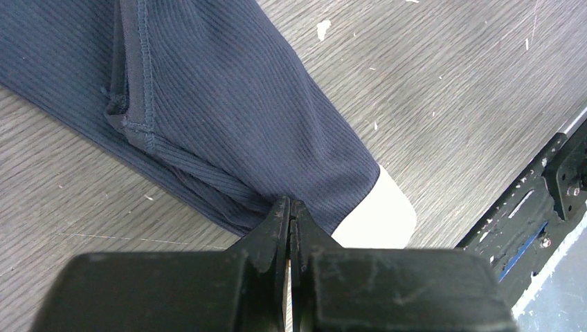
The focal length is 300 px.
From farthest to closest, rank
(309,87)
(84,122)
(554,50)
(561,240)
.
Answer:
(561,240) → (554,50) → (309,87) → (84,122)

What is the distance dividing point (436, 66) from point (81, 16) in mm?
188

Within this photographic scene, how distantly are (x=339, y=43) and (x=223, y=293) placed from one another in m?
0.152

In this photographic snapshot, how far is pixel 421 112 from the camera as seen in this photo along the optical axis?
0.192 m

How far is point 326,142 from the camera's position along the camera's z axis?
14.7 cm

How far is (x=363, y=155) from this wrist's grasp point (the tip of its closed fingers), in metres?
0.045

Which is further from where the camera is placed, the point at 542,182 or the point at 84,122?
the point at 542,182

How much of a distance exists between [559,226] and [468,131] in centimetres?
18.3

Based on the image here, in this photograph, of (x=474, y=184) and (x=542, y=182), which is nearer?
(x=474, y=184)

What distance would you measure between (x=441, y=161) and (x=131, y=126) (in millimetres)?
192

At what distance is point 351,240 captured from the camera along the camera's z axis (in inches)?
6.09

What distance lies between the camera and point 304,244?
84 mm

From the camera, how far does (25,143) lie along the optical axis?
10.8 centimetres

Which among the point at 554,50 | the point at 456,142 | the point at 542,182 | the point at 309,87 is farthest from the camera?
the point at 542,182

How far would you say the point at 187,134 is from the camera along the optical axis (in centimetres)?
11.5

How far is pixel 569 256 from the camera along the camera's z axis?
0.322 metres

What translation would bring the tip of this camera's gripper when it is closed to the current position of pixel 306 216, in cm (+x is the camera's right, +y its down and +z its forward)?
(0.8, 0.0, -3.8)

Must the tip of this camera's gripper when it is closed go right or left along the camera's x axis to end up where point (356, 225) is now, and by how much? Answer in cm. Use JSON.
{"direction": "right", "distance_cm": 3.5}

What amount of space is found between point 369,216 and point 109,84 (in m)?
0.131

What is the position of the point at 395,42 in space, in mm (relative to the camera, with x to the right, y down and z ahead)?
(60, -73, 173)

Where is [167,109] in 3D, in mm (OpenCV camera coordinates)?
(-47, -22, 111)

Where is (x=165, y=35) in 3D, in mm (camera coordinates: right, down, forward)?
(-46, -48, 107)

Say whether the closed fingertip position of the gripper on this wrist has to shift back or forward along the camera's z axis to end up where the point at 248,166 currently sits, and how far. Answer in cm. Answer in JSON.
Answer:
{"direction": "back", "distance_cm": 2.3}

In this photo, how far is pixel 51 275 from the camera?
118 millimetres

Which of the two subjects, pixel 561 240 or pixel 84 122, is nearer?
pixel 84 122

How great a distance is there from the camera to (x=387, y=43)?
0.561ft

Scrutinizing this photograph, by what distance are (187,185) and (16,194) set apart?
0.197 feet
